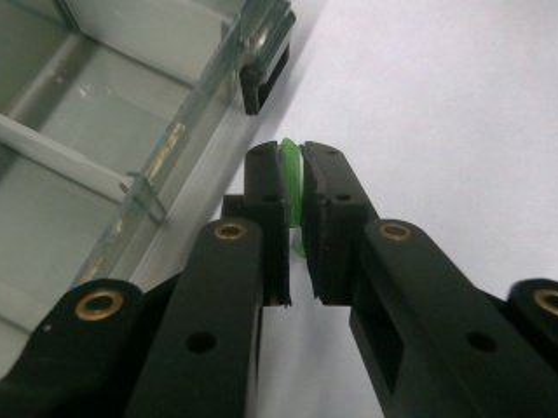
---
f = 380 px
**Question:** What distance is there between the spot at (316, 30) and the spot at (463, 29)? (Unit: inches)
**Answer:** About 2.4 inches

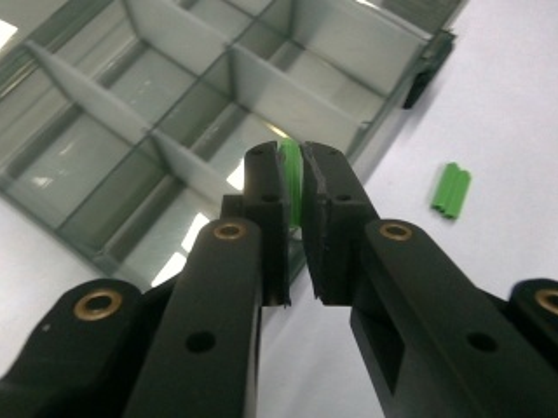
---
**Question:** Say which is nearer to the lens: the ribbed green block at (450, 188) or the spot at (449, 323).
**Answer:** The spot at (449, 323)

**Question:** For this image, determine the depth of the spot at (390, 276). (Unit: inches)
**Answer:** About 2.6 inches

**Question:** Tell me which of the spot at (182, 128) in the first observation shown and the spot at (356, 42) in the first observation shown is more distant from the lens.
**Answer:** The spot at (356, 42) in the first observation shown

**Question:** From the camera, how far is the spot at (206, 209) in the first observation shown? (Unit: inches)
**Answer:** About 4.9 inches

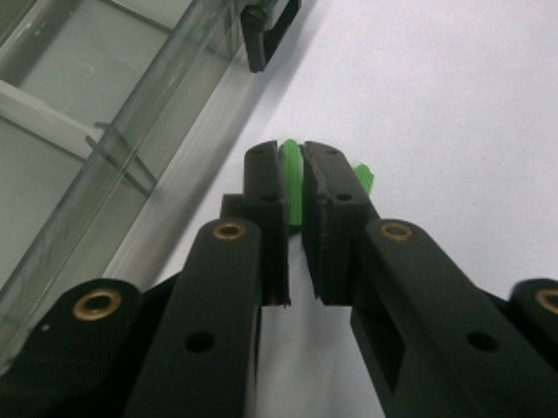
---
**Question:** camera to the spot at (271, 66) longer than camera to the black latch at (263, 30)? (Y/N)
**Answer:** Y

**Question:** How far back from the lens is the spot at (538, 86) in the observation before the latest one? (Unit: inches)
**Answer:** About 8.1 inches

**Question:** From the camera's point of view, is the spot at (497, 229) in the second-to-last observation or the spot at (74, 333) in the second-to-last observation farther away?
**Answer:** The spot at (497, 229) in the second-to-last observation

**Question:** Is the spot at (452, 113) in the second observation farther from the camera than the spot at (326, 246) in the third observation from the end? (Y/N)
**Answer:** Y

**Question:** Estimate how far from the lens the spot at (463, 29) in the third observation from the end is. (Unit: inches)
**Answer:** About 6.2 inches

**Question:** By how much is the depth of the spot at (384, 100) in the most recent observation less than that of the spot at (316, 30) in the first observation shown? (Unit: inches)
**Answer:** 1.1 inches

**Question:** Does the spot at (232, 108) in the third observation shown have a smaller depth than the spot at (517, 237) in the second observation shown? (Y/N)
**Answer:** Y

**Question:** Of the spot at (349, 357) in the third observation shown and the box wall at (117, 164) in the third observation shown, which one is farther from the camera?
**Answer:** The spot at (349, 357) in the third observation shown

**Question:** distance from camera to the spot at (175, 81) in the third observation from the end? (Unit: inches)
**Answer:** About 5.3 inches

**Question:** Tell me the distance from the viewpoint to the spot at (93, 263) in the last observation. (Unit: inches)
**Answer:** About 3.4 inches

